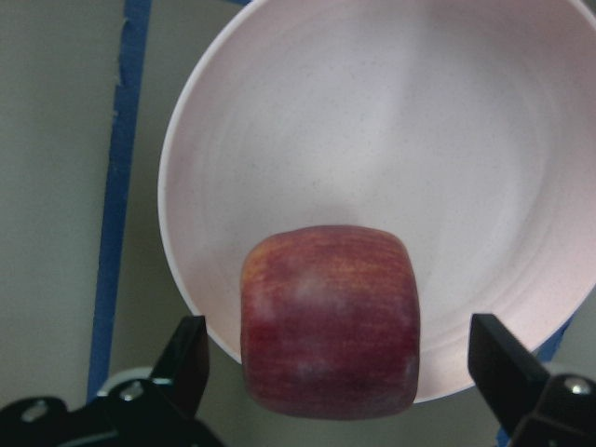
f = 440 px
how much the gripper must go left-right, up-down and front-back for touching the bowl seen at (426, 121)? Roughly is fine. Answer: right 4 cm / up 7 cm / forward 5 cm
What's the fingertip-to-target distance if the target is the apple seen at (330, 332)? Roughly is fine. Answer: approximately 2 cm
